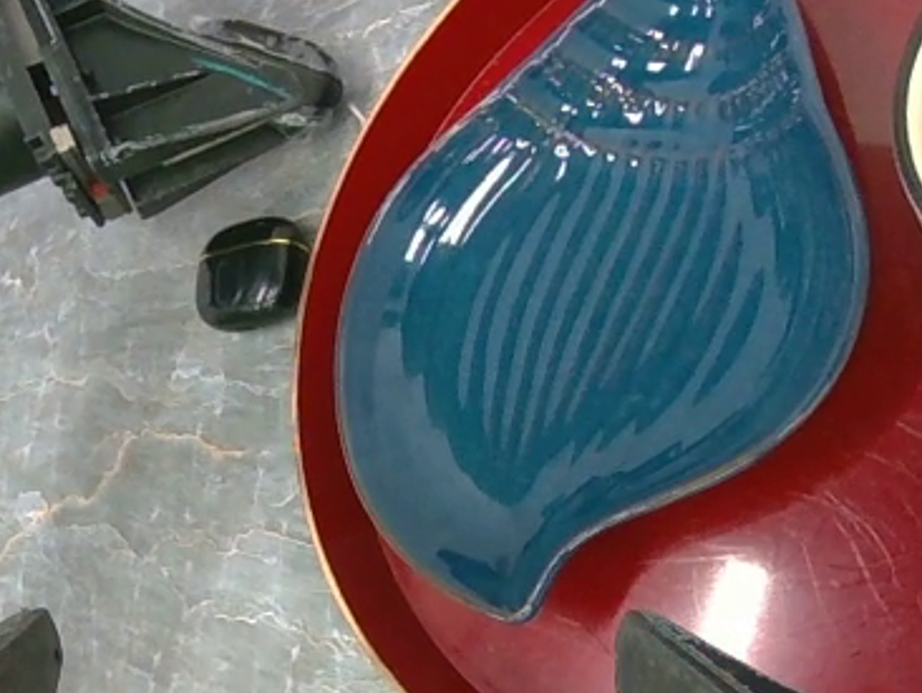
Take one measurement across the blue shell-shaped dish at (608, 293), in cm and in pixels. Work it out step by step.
Real size ≈ 16.9 cm
Edge pixels: (371, 514), (819, 93)
Size in pixels = sqrt((819 - 371)^2 + (514 - 93)^2) = 615 px
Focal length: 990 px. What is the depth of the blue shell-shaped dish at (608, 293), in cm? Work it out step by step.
Depth = focal length * real size / size in pixels = 990 * 16.9 / 615 = 27.2 cm
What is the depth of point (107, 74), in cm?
37.2
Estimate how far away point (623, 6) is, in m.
0.290
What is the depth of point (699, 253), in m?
0.267
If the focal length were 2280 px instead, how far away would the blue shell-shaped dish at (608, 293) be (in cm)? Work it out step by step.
Depth = focal length * real size / size in pixels = 2280 * 16.9 / 615 = 62.7 cm
